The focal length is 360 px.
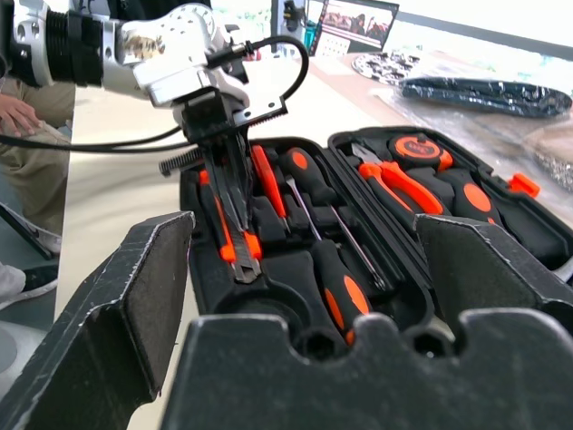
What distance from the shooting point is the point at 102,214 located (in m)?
0.312

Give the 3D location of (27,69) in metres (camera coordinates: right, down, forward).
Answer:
(-0.197, -0.111, 0.267)

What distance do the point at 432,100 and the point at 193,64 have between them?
420mm

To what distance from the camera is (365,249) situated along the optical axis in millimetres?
276

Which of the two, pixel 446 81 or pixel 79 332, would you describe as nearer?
pixel 79 332

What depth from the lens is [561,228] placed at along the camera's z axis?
0.283 metres

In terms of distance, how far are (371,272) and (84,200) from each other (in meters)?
0.261

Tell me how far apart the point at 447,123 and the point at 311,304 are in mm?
383

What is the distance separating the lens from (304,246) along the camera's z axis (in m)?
0.279

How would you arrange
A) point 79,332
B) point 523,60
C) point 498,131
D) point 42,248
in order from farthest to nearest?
1. point 42,248
2. point 523,60
3. point 498,131
4. point 79,332

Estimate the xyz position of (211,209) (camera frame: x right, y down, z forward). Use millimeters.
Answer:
(-60, -5, 289)

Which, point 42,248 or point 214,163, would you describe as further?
point 42,248

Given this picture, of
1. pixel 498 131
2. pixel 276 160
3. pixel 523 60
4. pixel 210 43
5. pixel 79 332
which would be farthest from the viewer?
pixel 523 60

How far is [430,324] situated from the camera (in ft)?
0.716

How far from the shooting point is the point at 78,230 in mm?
295

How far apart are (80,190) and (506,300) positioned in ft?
1.188

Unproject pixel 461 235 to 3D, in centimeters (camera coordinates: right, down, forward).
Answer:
(3.8, 0.4, 7.9)

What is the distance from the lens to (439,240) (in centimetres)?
9.0

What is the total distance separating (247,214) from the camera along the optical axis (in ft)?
0.908

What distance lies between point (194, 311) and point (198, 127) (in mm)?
127

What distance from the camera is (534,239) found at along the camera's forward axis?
0.283 meters

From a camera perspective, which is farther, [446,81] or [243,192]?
[446,81]

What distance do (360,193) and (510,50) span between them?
2.480 feet
